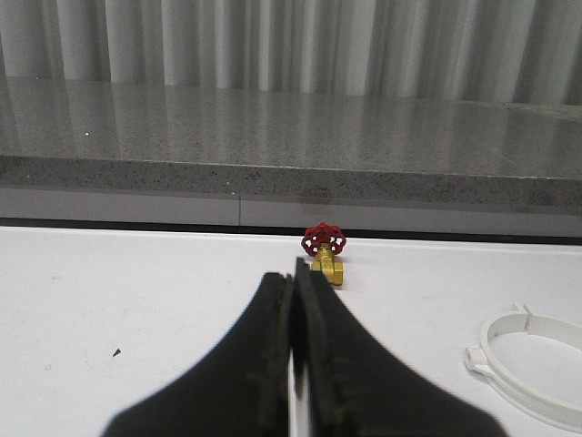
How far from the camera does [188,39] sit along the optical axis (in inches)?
42.63

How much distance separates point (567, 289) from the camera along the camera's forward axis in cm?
50.7

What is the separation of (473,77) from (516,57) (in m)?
0.102

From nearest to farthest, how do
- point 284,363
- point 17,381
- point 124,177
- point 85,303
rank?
point 284,363 → point 17,381 → point 85,303 → point 124,177

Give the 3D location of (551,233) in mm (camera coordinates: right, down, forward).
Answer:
(353, 48, 612)

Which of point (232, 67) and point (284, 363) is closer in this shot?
point (284, 363)

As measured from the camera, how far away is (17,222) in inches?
23.31

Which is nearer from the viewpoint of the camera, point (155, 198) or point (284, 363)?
point (284, 363)

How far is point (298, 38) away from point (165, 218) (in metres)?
0.651

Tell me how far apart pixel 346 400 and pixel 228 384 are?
1.8 centimetres

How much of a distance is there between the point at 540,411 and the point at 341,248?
254mm

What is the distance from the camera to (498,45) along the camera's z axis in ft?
3.575

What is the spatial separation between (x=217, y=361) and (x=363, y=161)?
53.5cm

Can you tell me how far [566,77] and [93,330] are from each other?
1173 millimetres

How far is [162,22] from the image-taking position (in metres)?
1.056

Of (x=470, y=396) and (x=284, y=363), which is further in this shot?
(x=470, y=396)

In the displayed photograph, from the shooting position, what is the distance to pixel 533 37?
107.3cm

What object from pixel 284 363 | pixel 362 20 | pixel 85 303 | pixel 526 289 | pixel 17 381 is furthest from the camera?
pixel 362 20

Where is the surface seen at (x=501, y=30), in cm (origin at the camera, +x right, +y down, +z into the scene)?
(50.2, -40.2, 107.8)

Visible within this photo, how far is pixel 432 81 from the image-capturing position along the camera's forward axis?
1.129 m

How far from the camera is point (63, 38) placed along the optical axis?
3.520ft

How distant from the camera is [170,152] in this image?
1.942 ft

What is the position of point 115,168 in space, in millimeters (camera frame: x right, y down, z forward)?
(-219, -37, 556)
